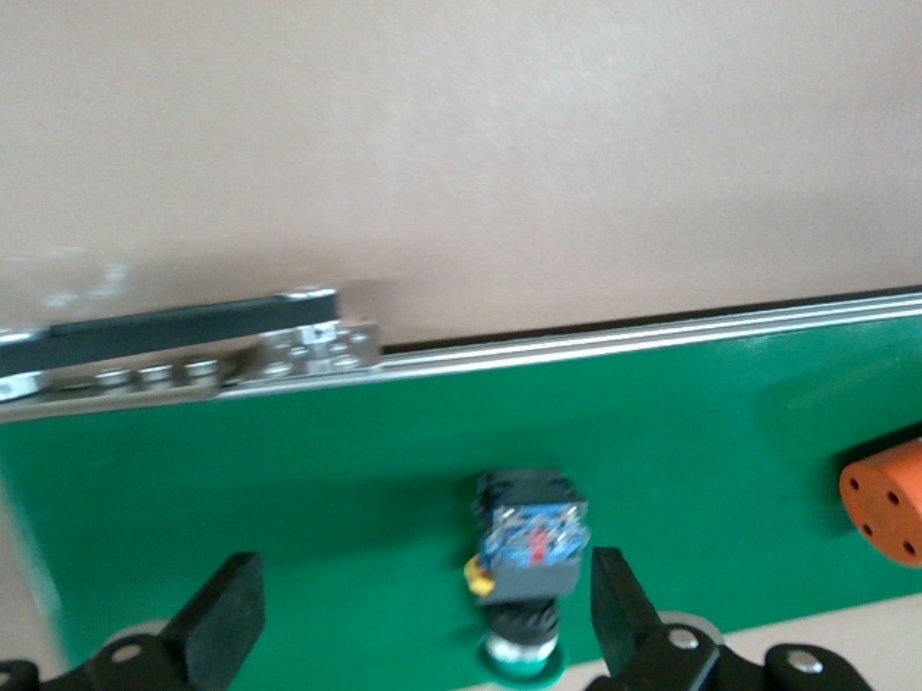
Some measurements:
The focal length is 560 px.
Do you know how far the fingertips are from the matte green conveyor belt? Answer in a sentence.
It's 131 millimeters.
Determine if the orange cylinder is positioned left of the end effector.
no
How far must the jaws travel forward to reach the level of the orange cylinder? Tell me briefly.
64 millimeters from the fingertips.
